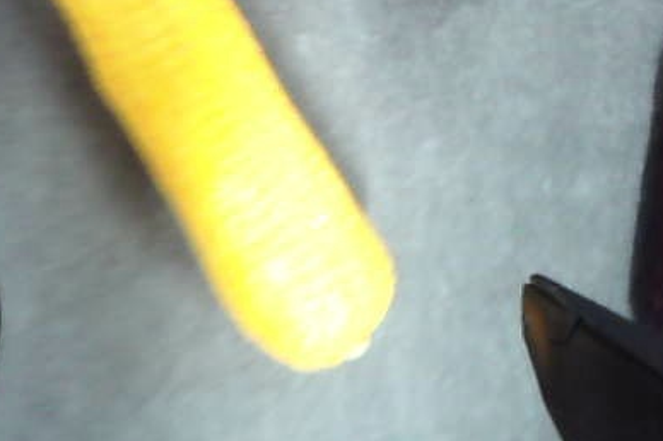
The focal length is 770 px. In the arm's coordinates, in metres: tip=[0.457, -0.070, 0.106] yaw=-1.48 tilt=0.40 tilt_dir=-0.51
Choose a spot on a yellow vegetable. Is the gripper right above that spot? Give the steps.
Yellow vegetable: at (294, 258)
Where the gripper would land: (200, 244)
Gap right in the picture ≈ 0.022 m
Gap up in the picture ≈ -0.002 m
Picture right, in the arm's axes = (cos(yaw), sin(yaw)) = (cos(-1.48), sin(-1.48)) = (0.091, -0.996)
Picture up, in the arm's axes = (-sin(yaw), cos(yaw)) = (0.996, 0.091)
Move = gap right * picture right + gap up * picture up = 0.022 * (0.091, -0.996) + (-0.002) * (0.996, 0.091) = (0.000, -0.022) m
Target = tip + move = (0.457, -0.070) + (0.000, -0.022) = (0.457, -0.092) m
Length of the move = sqrt(0.000^2 + (-0.022)^2) = 0.022 m
Lined up (within 0.02 m)? 0.022 >= 0.02, so no
